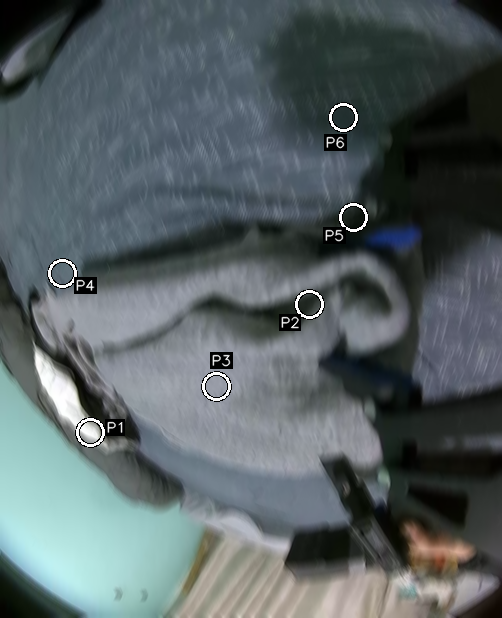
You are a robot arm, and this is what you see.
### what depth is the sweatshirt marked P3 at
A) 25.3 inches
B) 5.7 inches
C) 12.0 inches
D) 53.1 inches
B

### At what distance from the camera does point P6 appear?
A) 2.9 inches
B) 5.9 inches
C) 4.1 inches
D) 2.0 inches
A

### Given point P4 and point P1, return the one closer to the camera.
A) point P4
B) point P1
A

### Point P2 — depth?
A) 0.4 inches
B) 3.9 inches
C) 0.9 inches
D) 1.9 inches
B

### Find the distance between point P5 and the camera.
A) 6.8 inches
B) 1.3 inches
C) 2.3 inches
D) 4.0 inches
D

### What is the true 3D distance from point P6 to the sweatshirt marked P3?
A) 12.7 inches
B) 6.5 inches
B

